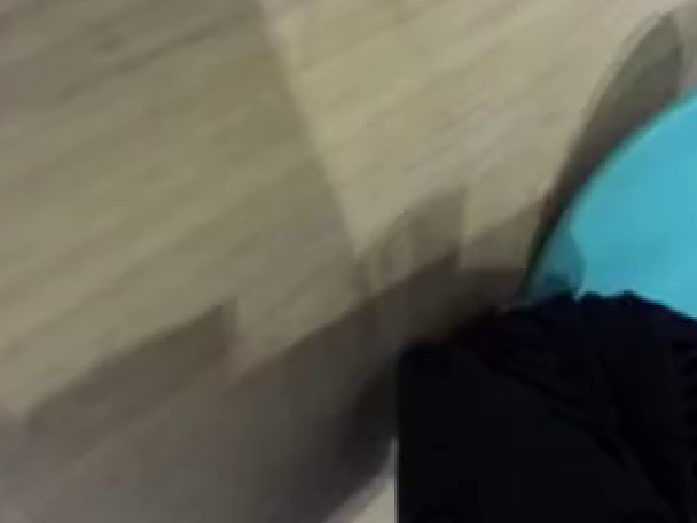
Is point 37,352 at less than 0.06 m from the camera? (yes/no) No.
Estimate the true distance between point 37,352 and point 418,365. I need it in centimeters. Around 7.1 cm.
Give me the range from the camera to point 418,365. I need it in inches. Looks like 5.7 in.
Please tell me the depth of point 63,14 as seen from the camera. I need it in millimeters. Its depth is about 75 mm.
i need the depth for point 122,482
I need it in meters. Somewhere near 0.111 m.
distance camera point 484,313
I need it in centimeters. Approximately 17.8 cm.
